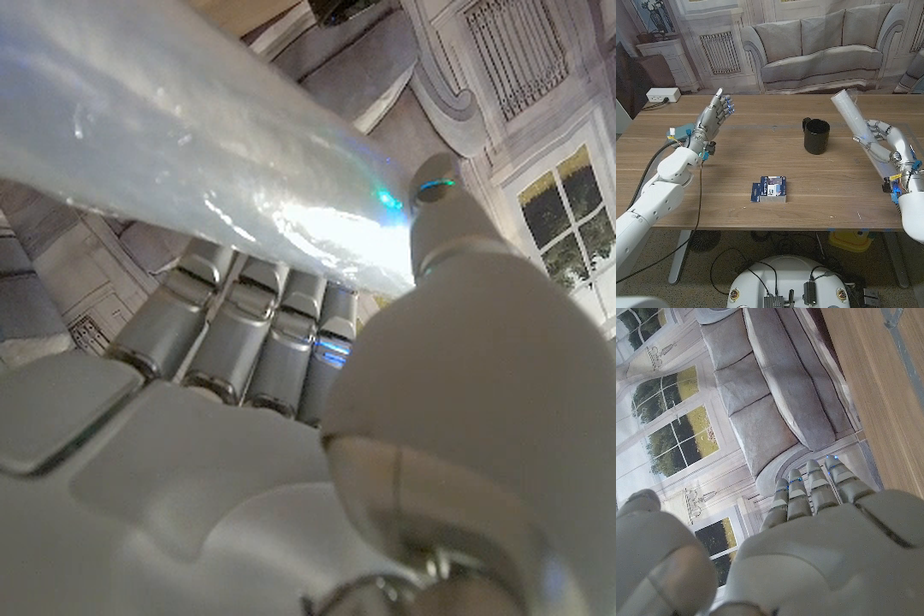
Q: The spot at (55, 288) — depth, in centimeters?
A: Maybe 62.0 cm.
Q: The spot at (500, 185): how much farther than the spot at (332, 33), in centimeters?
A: My estimate is 10.7 cm.
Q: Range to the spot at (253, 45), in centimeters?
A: The camera is 59.6 cm from the spot at (253, 45).
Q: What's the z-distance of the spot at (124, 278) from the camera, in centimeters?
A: The camera is 62.5 cm from the spot at (124, 278).
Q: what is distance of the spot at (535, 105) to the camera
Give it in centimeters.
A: 68.0 cm.
